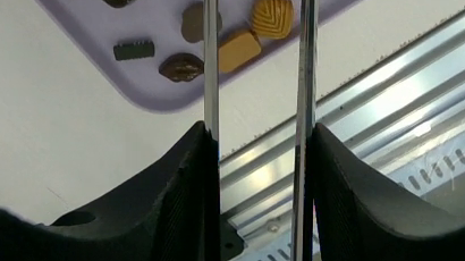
[request] Forward gap along the tool axis between gripper tips and the ribbed metal rail? [inches] Answer in JSON.
[reply] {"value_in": 5.1}
[request] Forward gap along the tool axis between gripper tips and the chocolate? [inches] Answer in JSON.
[reply] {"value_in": 5.2}
[request] Horizontal alignment with the ribbed metal rail requires moving which way, left or right? Answer in JSON.
[reply] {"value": "right"}
[request] What's the horizontal offset of the chocolate from the tool tip in this view? [inches] Answer in JSON. Positive means right.
[reply] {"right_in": 0.2}
